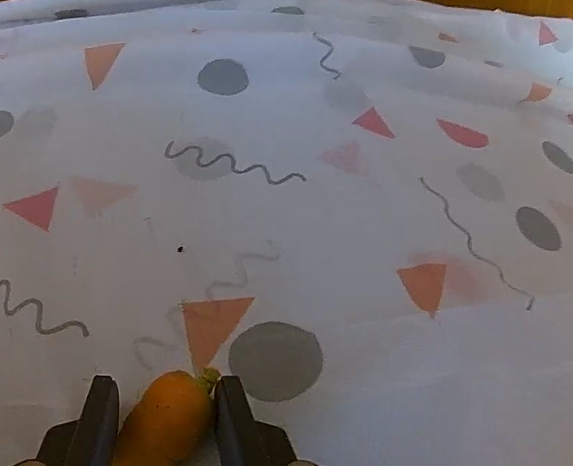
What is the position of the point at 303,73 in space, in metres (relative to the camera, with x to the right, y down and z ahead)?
(0.014, -0.095, 0.254)

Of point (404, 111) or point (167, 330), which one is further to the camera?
point (404, 111)

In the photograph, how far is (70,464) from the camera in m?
0.068

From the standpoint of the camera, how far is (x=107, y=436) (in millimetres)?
86

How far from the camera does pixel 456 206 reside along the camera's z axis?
205mm

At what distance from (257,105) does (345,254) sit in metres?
0.107

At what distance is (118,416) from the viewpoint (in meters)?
0.114

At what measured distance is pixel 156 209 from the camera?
175 mm

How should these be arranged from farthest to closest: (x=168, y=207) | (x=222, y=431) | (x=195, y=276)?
(x=168, y=207)
(x=195, y=276)
(x=222, y=431)

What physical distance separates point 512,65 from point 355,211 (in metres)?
0.305

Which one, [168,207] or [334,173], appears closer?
[168,207]

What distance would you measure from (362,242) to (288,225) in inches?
1.23

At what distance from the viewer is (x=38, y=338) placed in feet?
0.414

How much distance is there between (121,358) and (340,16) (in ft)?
1.064

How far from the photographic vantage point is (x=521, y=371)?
0.147m

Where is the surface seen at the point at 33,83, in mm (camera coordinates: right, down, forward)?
(-144, -94, 219)

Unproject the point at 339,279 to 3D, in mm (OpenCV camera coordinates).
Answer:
(20, 17, 164)

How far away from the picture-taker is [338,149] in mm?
220

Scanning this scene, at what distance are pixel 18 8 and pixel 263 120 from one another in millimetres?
268

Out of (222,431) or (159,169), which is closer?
(222,431)

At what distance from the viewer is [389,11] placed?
35.9 centimetres

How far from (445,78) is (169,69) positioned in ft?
0.581

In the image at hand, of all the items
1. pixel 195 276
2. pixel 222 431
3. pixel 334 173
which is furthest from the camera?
pixel 334 173
